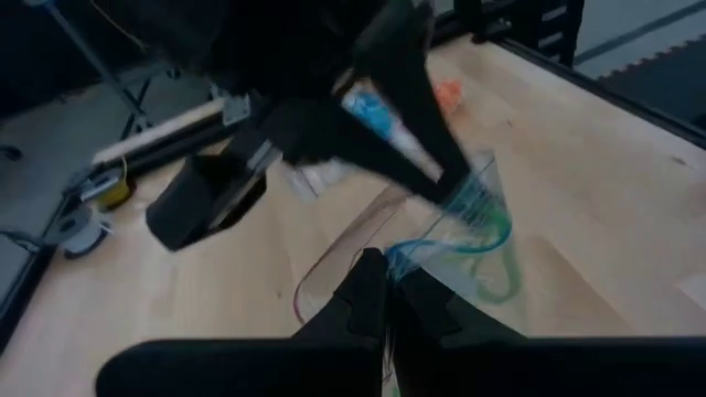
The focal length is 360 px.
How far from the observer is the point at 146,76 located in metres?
2.926

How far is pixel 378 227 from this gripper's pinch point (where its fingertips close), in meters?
0.244

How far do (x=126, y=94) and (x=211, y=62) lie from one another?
2968mm

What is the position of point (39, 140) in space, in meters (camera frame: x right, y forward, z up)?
(-2.996, 3.347, 0.579)

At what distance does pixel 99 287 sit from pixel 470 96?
1.695 feet

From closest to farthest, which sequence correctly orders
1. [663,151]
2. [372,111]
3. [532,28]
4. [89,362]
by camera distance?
[663,151] → [89,362] → [372,111] → [532,28]

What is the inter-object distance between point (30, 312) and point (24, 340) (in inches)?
1.80

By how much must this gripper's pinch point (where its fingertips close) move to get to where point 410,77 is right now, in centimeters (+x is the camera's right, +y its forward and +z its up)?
(0.9, 1.5, 6.2)

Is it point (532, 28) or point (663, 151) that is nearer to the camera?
point (663, 151)

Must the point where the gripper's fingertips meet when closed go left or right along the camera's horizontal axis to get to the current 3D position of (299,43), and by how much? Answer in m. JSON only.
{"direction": "left", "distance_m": 0.029}

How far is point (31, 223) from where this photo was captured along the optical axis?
7.300ft

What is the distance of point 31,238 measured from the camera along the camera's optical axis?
19.42 inches

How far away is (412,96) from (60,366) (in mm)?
440

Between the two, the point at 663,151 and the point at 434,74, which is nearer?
the point at 663,151

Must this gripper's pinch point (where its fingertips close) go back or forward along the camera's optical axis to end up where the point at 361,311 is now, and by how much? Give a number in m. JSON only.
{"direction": "back", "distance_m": 0.043}

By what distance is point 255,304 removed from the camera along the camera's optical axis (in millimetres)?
335

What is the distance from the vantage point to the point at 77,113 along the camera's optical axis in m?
3.556

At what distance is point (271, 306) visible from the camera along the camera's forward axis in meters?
0.328

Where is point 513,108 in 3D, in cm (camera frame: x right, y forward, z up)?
(18.5, 41.6, 10.9)

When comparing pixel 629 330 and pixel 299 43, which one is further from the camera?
pixel 629 330

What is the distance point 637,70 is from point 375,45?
180.9 centimetres

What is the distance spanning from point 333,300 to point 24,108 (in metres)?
5.332

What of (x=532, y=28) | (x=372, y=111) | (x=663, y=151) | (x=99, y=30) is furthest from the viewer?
(x=99, y=30)

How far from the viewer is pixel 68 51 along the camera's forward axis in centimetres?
367.6

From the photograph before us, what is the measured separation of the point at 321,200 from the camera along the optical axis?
1.345 ft

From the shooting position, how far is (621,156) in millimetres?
322

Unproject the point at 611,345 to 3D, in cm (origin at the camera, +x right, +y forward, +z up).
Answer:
(2.6, 3.5, -1.4)
